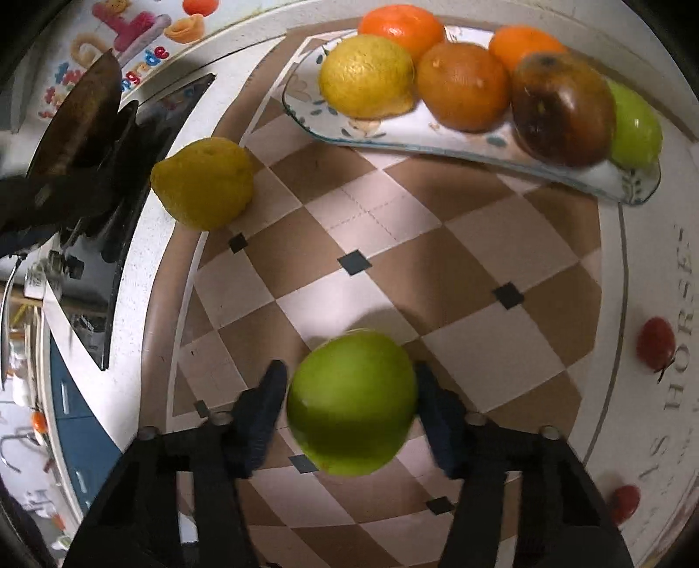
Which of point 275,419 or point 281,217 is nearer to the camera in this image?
point 275,419

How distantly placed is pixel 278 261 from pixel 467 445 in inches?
5.34

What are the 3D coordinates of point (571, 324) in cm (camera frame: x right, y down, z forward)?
(11.8, 1.5, 10.5)

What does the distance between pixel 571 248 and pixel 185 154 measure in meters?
0.23

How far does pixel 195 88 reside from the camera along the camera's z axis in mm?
242

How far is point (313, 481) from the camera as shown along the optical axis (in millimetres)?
131

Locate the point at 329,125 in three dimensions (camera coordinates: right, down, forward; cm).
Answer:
(-1.1, -10.5, 14.1)

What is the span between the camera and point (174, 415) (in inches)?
6.58

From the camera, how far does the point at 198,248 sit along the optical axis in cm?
18.0

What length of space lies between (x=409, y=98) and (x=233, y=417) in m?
0.18

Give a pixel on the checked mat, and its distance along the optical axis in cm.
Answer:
[393, 227], 14.0 cm

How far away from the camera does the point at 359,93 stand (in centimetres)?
11.3

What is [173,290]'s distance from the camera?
182mm

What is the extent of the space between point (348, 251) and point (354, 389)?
3.11 inches

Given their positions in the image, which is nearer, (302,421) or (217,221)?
(302,421)

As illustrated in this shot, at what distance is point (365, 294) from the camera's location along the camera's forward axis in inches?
5.48

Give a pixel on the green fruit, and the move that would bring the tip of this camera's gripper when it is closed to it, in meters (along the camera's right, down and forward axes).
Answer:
(353, 402), offset (0.001, 0.000, -0.041)

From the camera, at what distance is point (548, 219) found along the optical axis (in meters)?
0.12

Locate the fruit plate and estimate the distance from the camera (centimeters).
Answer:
(481, 136), 12.4 centimeters
